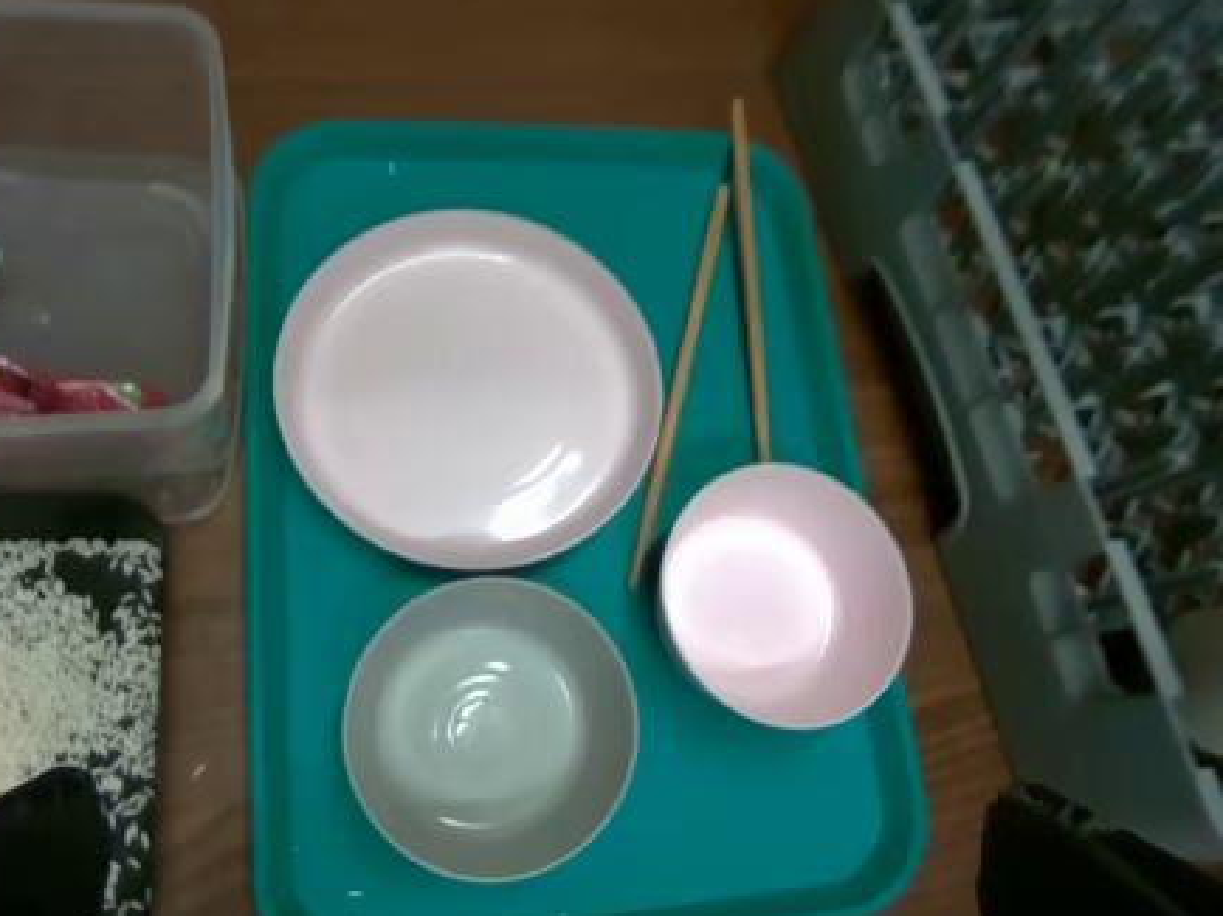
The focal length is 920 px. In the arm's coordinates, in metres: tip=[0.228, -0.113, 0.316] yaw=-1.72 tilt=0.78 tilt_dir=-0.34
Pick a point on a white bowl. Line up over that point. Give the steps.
White bowl: at (488, 725)
Spot straight below the gripper: (403, 792)
Offset right in the picture ≈ 0.037 m
Offset up in the picture ≈ 0.029 m
Picture right, in the arm's axes = (cos(yaw), sin(yaw)) = (cos(-1.72), sin(-1.72)) = (-0.149, -0.989)
Picture up, in the arm's axes = (-sin(yaw), cos(yaw)) = (0.989, -0.149)
Move = offset right * picture right + offset up * picture up = 0.037 * (-0.149, -0.989) + 0.029 * (0.989, -0.149) = (0.023, -0.041) m
Target = tip + move = (0.228, -0.113) + (0.023, -0.041) = (0.251, -0.154) m
Distance to move = sqrt(0.023^2 + (-0.041)^2) = 0.047 m
Lined up to begin with (within 0.02 m)? 0.047 >= 0.02, so no
